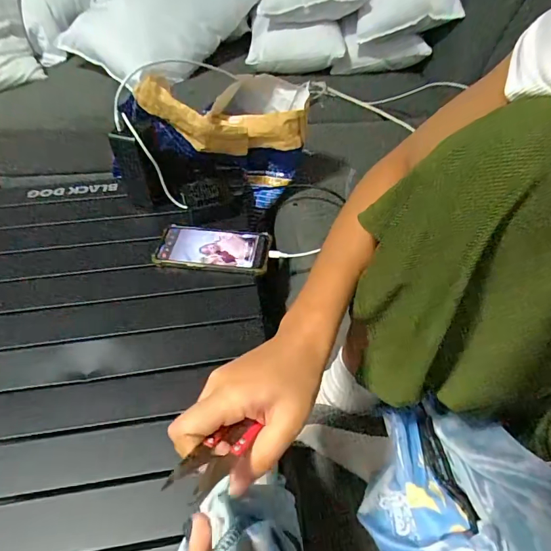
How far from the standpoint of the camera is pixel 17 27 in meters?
1.135

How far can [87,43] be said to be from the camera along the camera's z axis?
120.6 cm

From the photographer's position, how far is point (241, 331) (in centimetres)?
53.7

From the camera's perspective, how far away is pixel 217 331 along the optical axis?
535 mm

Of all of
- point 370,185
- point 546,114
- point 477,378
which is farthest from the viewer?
point 370,185

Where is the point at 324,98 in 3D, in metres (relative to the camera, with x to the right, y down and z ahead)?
(0.125, -0.453, 1.041)

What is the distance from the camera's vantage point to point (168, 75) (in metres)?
1.127

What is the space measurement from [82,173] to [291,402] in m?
1.065

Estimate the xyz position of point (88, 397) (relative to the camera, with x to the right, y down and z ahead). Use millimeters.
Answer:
(-212, 139, 479)

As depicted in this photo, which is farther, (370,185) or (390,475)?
(390,475)

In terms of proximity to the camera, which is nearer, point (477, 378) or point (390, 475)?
point (477, 378)

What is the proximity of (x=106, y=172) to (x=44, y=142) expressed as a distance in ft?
0.504

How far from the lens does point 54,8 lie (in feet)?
3.778

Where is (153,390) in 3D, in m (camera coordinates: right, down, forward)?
(-0.139, 0.131, 0.476)

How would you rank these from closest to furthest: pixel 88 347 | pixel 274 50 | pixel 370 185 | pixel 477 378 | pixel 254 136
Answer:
1. pixel 477 378
2. pixel 370 185
3. pixel 88 347
4. pixel 254 136
5. pixel 274 50

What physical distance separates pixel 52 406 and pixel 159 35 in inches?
42.99

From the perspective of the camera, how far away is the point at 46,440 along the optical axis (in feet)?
1.456

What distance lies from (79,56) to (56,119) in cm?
20.2

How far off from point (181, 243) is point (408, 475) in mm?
431

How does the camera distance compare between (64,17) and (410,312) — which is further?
(64,17)

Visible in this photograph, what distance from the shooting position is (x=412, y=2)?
99.4 cm

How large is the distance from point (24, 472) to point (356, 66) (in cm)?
114.3

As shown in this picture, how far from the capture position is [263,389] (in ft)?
0.872
